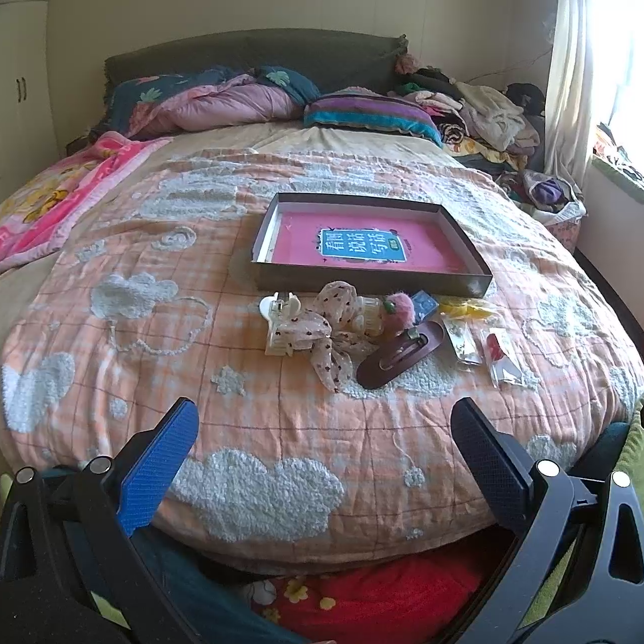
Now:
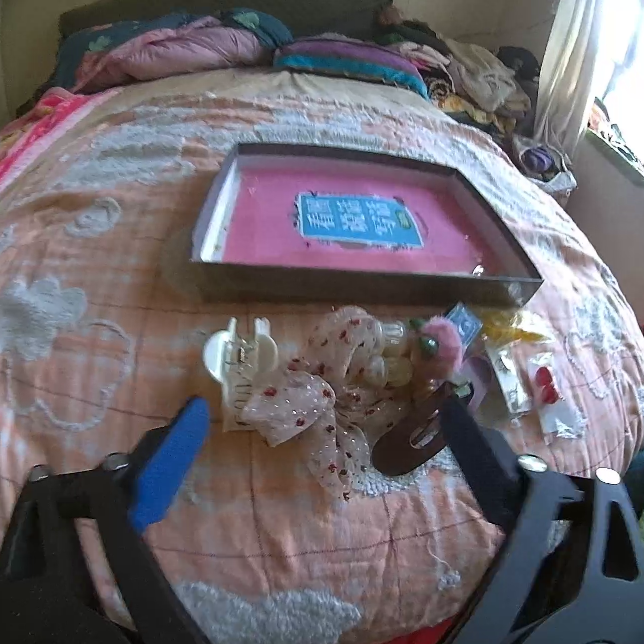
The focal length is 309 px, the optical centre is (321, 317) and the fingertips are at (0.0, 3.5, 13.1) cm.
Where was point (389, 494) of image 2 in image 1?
[367, 399]
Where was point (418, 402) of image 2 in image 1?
[386, 343]
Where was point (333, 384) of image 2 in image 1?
[330, 322]
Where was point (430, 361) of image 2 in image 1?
[390, 315]
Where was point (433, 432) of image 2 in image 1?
[396, 361]
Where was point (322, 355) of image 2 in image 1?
[324, 307]
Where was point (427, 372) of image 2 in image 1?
[390, 324]
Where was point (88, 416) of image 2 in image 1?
[178, 347]
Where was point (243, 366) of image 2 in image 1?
[281, 312]
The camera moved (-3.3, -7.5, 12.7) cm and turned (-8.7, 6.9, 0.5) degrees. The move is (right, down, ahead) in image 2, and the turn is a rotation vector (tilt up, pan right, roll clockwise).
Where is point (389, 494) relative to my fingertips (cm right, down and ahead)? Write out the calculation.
Same point in image 1: (367, 399)
Lens distortion: too large to triangulate
Depth by eye ≈ 16.1 cm
Right of the camera ≈ 4.1 cm
Down from the camera ≈ 10.6 cm
From the fingertips = (right, down, depth) − fingertips = (4.1, 10.6, 16.1) − (0.0, 3.5, 13.1) = (4.1, 7.1, 3.0) cm
Between the fingers? no
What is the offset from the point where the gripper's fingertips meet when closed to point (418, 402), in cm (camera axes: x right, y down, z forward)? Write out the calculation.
Same point in image 1: (386, 343)
Lens distortion: small
With the camera's turn undone = (386, 343) rotated by (8.7, -6.9, -0.5) degrees = (348, 295)
Disparity in y = 295 − 402 = -107 px
Pixels from centre = 295 − 317 = -22 px
Depth = (focal length × move down − pixels from centre × move ahead) ÷ disparity = (309 × (-7.5) − (-22) × 12.7) ÷ (-107) = (-2317.5 − (-279.4)) ÷ (-107) = -2038.1 ÷ (-107) = 19.0 cm
Right of the camera ≈ 6.4 cm
Down from the camera ≈ 5.6 cm
From the fingertips = (right, down, depth) − fingertips = (6.4, 5.6, 19.0) − (0.0, 3.5, 13.1) = (6.4, 2.1, 5.9) cm
Between the fingers? no
